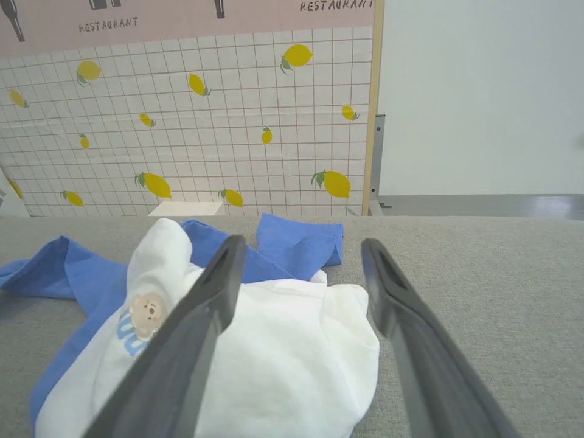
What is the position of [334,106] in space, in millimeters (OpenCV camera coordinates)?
(118, -310, 824)

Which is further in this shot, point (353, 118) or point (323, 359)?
point (353, 118)

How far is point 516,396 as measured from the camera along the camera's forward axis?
193 millimetres

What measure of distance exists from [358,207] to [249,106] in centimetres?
45.2

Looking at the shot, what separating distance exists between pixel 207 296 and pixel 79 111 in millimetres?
1105

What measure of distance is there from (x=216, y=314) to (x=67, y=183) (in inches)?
49.43

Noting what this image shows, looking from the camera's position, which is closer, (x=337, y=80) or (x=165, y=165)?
(x=337, y=80)

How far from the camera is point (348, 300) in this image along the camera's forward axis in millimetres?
238

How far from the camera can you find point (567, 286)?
0.284 metres

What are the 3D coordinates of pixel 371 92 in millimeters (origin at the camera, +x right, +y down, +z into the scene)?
(214, -337, 799)

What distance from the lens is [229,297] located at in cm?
8.6

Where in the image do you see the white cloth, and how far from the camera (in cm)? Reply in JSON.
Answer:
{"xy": [291, 340], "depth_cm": 17.0}

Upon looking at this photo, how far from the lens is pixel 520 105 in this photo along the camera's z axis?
3.060 feet

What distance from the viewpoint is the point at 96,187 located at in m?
1.045

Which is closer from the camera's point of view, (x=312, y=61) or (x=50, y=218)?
(x=50, y=218)

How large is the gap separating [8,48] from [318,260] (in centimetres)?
115.3

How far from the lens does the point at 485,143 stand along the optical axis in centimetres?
100.3

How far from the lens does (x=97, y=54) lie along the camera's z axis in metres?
0.821
